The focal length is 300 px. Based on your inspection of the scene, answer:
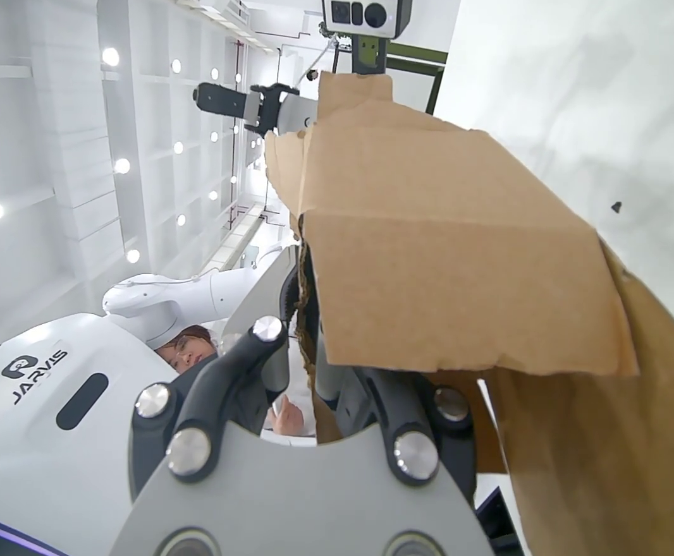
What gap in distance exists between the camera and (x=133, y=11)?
3.30 meters

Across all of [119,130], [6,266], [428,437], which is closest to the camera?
[428,437]

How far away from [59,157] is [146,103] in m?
1.50

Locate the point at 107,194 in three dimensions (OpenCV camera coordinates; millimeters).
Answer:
(-3201, -1146, 3801)

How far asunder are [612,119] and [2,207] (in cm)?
471.4

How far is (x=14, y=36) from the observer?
2.41 meters

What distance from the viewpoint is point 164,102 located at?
425.4cm

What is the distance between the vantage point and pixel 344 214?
77 mm

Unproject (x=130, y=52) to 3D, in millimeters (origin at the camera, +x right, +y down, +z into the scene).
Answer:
(-2772, -3012, 3394)

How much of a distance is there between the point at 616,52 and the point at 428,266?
0.28 meters

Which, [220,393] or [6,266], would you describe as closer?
[220,393]

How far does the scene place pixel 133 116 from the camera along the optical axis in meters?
3.70

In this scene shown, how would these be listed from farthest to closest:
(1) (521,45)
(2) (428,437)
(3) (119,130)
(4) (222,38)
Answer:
(4) (222,38) → (3) (119,130) → (1) (521,45) → (2) (428,437)

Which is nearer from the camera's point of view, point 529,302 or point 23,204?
point 529,302

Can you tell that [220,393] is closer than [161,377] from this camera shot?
Yes

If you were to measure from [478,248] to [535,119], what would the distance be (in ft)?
1.04

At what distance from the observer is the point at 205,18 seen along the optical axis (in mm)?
4429

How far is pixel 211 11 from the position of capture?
13.247 ft

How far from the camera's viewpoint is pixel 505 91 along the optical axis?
349 millimetres

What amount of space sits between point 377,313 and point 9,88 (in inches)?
187.84

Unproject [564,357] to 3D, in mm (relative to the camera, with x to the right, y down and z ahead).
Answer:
(50, 18, 69)

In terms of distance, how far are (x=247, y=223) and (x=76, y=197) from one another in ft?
10.64

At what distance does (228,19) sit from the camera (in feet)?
14.16
